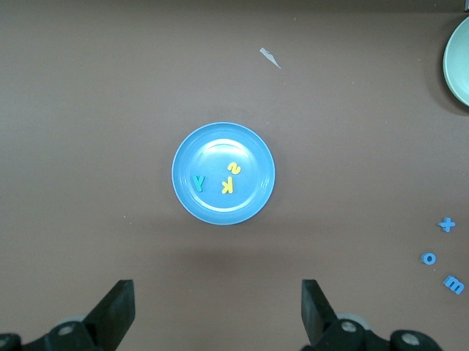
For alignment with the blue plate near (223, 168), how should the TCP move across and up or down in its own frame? 1.6cm to the left, 4.7cm up.
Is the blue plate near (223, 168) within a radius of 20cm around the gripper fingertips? No.
